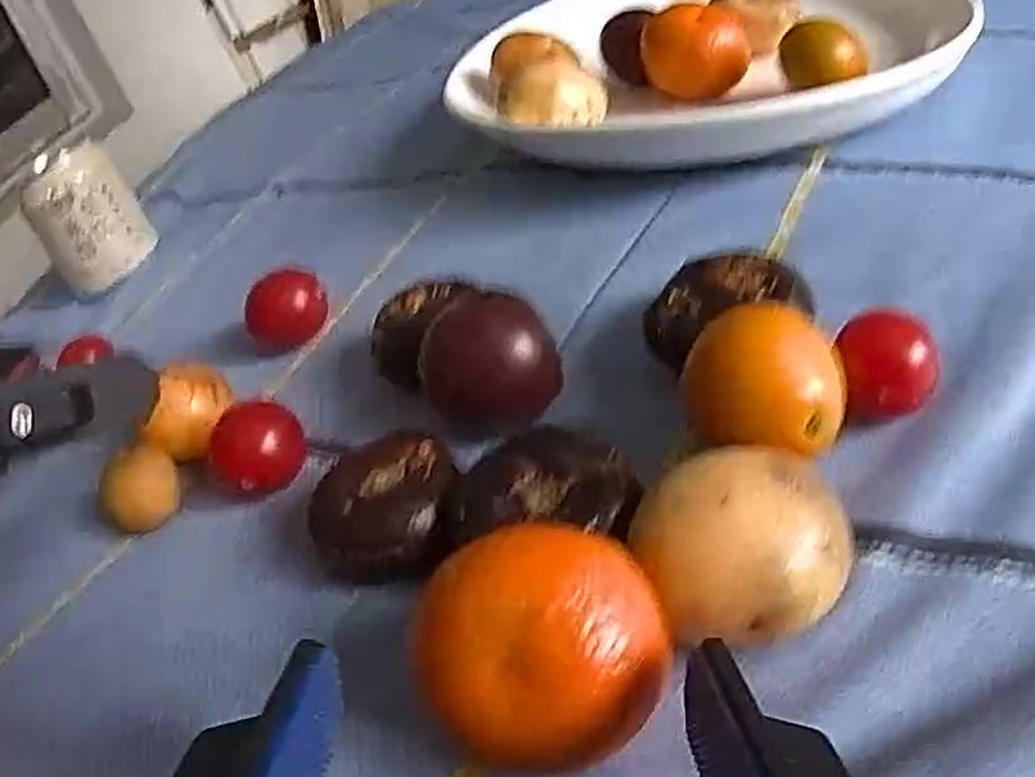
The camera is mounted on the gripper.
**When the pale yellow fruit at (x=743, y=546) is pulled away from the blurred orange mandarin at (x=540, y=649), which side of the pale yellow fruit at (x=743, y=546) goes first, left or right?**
right

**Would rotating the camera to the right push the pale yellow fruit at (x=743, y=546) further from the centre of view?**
no

